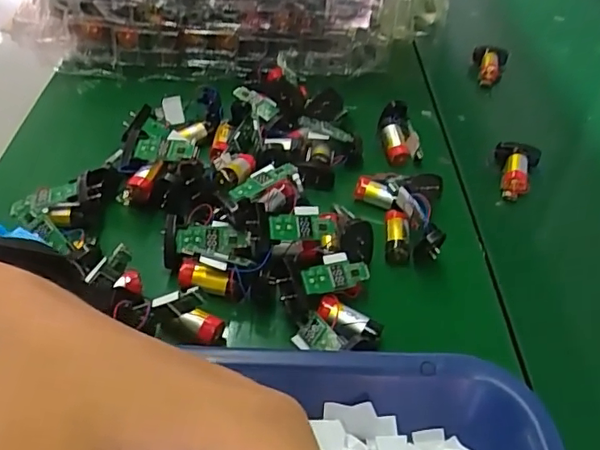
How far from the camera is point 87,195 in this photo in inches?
13.15

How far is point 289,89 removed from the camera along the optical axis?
41.6 cm

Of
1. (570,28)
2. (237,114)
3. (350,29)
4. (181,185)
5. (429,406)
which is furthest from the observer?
(570,28)

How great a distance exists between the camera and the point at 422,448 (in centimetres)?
25.7

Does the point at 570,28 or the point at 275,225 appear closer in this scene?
the point at 275,225

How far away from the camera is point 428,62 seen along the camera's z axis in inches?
25.16

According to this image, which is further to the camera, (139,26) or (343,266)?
(139,26)

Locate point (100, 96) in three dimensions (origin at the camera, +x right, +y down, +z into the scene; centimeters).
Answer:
(-18.5, -11.9, 50.0)

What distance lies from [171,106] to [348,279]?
0.20 metres

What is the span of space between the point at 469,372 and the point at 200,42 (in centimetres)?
35.8

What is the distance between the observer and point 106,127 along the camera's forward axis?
1.734 ft

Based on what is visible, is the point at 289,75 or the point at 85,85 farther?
the point at 85,85

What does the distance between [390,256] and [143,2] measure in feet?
0.94

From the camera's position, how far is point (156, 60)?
0.48 metres

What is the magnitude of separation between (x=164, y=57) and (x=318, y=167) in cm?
19.4

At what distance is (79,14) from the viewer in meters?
0.44

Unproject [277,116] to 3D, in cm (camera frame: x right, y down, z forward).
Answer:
(-1.8, -8.4, 42.0)

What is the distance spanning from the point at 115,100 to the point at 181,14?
0.11 meters

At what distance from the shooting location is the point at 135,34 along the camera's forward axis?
17.64 inches

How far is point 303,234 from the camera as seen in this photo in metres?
0.32

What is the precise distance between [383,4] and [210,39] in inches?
5.92

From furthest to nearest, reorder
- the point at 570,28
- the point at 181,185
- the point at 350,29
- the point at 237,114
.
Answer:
the point at 570,28, the point at 350,29, the point at 237,114, the point at 181,185

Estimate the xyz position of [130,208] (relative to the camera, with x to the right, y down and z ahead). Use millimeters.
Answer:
(-114, -11, 362)
